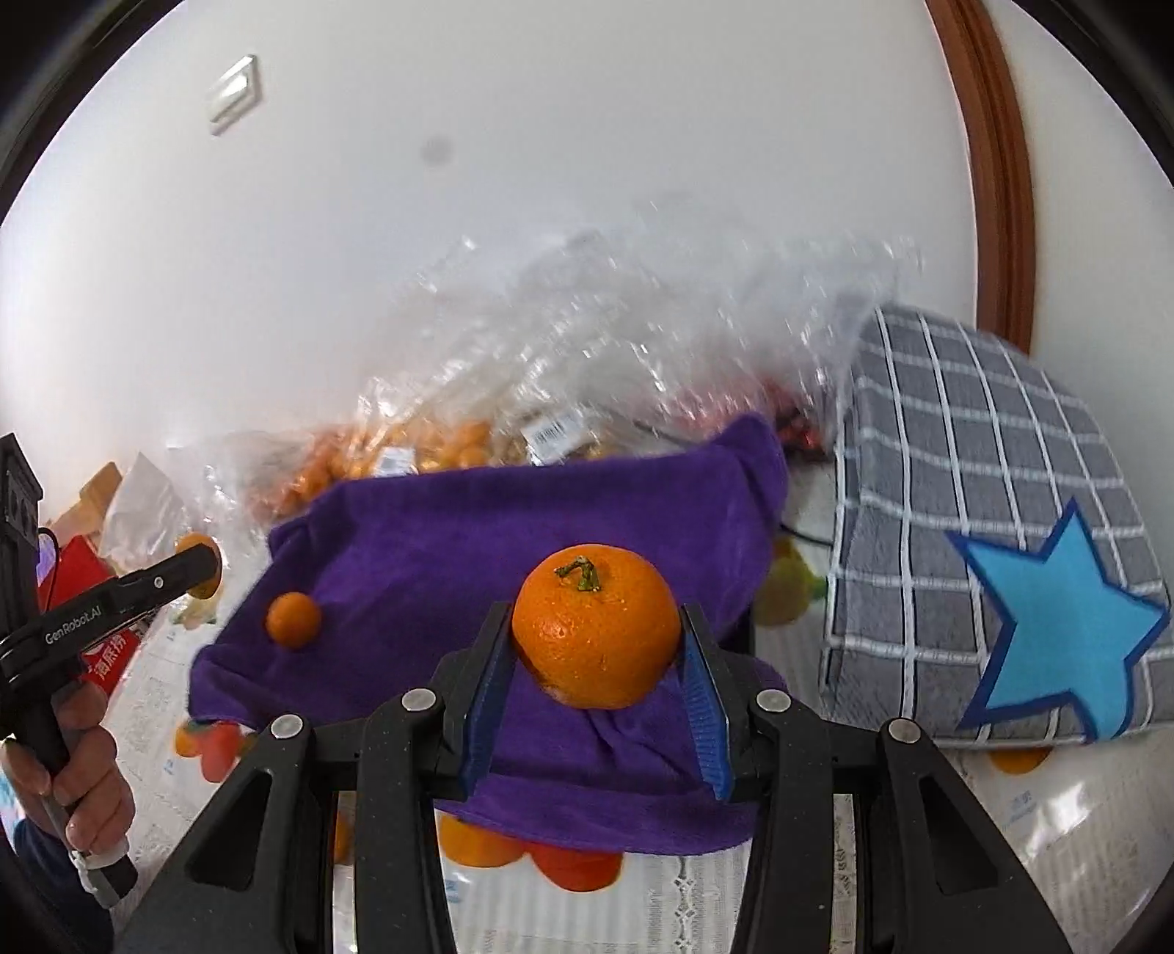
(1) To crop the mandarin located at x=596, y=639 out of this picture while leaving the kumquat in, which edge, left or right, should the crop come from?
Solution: right
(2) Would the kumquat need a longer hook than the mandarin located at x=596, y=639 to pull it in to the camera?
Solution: yes
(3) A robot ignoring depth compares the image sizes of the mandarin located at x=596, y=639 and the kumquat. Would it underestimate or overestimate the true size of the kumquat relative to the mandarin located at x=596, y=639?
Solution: underestimate
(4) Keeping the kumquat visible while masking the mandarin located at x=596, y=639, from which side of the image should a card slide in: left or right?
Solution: right
